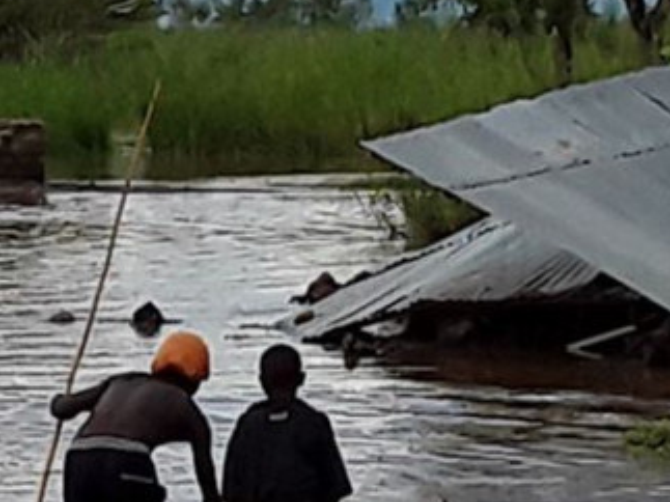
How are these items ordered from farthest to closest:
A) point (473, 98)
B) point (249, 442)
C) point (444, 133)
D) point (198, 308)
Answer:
1. point (473, 98)
2. point (198, 308)
3. point (444, 133)
4. point (249, 442)

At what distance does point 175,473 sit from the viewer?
11681mm

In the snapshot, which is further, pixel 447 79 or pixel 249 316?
pixel 447 79

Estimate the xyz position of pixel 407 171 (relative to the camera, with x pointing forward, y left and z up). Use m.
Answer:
(15.82, -0.37, 0.41)

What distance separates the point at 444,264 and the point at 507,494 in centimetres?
587

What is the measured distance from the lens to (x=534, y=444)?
1264 cm

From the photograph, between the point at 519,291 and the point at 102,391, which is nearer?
the point at 102,391

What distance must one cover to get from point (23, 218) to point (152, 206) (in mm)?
2130

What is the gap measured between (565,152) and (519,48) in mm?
22918

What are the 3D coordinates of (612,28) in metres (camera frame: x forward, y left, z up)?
(44.24, -3.94, 3.16)

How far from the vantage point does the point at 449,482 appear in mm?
11529

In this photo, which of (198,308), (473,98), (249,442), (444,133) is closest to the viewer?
(249,442)

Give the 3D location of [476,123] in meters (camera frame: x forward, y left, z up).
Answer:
(16.33, -0.74, 0.67)

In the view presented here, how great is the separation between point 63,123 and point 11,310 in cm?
2360

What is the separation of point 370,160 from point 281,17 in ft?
136

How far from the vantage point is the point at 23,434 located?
42.1 ft

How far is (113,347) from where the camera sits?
16.6m

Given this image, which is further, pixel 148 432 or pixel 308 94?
pixel 308 94

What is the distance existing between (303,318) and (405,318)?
2.70ft

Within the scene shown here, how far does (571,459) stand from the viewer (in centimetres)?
1215

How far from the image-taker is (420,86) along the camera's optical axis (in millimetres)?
37224

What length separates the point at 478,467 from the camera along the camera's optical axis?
11.9 m

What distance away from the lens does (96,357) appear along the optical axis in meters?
16.1
